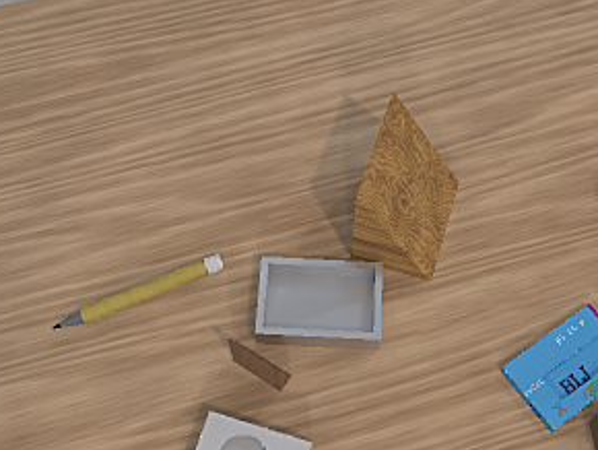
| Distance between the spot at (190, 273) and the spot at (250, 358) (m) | 0.100 |
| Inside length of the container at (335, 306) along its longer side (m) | 0.086 |
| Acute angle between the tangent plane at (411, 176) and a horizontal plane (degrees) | 57 |
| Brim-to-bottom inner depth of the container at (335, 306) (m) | 0.019 |
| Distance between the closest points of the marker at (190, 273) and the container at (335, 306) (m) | 0.032 |
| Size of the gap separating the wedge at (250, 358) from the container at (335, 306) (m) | 0.006 |
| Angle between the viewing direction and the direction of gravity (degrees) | 27 |
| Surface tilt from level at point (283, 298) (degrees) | 0 |
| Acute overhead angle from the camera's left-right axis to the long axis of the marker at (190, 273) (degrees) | 24 |
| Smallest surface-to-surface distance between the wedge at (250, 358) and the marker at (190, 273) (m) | 0.067 |
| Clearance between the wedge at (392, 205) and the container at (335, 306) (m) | 0.007 |
